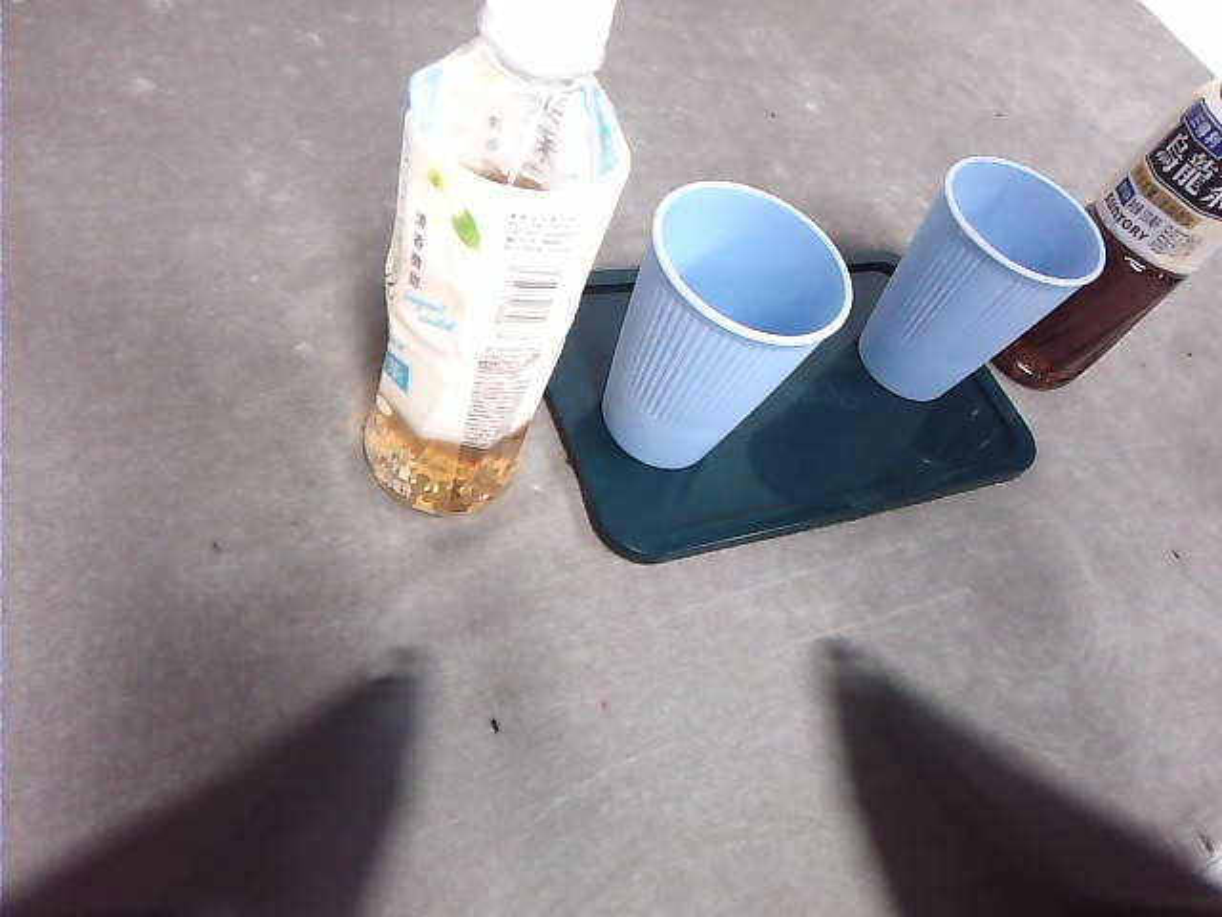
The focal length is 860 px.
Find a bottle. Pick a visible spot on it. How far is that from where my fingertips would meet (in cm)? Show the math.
Where the fingertips would meet: pixel (632, 668), depth ~ 12.3 cm
Bottle: pixel (516, 151), depth ~ 22.7 cm
Forward = object depth - fingertip depth = 22.7 - 12.3 = 10.4 cm
Right of the fingertips ~ -2.9 cm
Down from the fingertips ~ -11.0 cm
Distance = sqrt(forward**2 + right**2 + down**2) = sqrt(10.4**2 + (-2.9)**2 + (-11.0)**2) = 15.4 cm
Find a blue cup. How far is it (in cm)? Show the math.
Pixel: (745, 285)
Opposite edges: (603, 405), (801, 215)
Size in the image = sqrt((801 - 603)**2 + (405 - 215)**2) = 274 px
Physical size ~ 11.7 cm
Distance = focal length * physical size / size in the image = 860 * 11.7 / 274 = 36.7 cm
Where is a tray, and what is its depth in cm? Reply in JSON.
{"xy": [833, 449], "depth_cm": 43.7}
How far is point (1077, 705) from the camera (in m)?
0.40
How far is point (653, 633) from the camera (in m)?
0.36
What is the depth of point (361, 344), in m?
0.39
